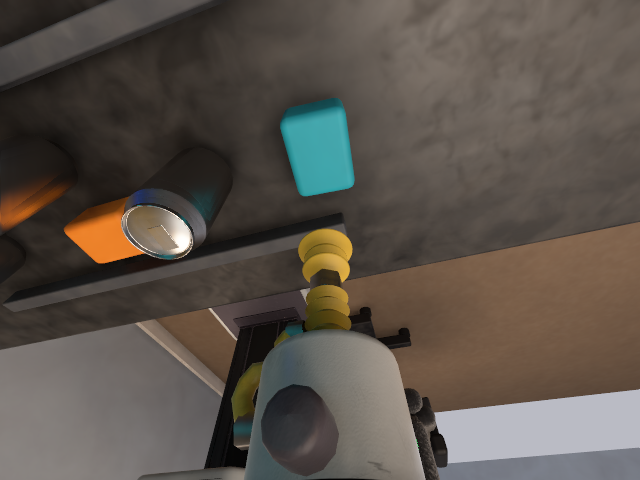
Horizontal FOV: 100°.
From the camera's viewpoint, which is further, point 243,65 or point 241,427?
point 243,65

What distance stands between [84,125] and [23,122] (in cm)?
6.1

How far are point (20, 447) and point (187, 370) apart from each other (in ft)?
3.061

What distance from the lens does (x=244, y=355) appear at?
1197 mm

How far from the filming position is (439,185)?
327 millimetres

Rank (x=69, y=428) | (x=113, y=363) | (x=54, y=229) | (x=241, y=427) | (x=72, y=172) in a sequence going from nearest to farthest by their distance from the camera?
1. (x=241, y=427)
2. (x=72, y=172)
3. (x=54, y=229)
4. (x=69, y=428)
5. (x=113, y=363)

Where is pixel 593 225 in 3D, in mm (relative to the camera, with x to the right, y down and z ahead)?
(370, -20, 366)

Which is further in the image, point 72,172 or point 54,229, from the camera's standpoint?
point 54,229

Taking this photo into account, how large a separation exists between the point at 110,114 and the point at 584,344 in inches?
110.43

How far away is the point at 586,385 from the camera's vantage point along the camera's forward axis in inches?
91.34

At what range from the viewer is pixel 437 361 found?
6.738 feet

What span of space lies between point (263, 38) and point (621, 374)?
3.431 meters

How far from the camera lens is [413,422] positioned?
110.3 cm

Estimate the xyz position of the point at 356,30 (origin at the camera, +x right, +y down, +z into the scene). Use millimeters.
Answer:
(32, -183, 236)

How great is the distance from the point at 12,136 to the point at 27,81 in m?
0.056

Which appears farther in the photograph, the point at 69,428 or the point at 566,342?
the point at 566,342

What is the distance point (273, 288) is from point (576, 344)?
98.48 inches

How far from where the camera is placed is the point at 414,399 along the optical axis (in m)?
1.231

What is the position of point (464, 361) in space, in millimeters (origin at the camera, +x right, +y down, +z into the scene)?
(1099, 924, 2057)

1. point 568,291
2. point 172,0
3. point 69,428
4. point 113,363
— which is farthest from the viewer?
point 568,291

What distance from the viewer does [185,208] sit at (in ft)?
0.706

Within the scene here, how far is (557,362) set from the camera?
6.812ft

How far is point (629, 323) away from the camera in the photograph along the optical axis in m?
1.772
